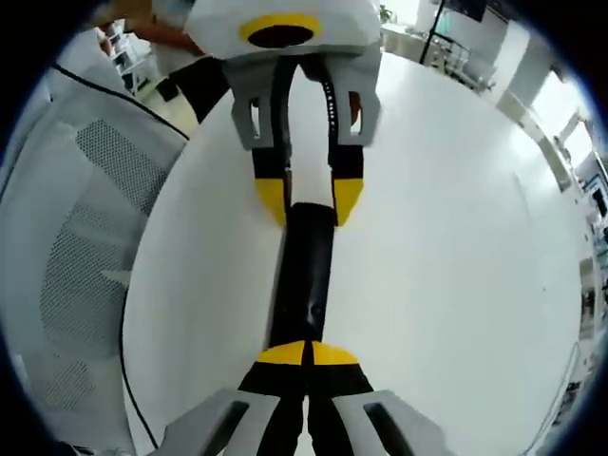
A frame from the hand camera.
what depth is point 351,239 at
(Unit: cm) 17.0 cm
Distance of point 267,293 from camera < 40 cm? yes
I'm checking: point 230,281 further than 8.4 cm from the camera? yes
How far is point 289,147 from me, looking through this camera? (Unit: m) 0.132 m
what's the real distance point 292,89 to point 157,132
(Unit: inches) 8.4 in
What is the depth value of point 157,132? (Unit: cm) 17.3 cm
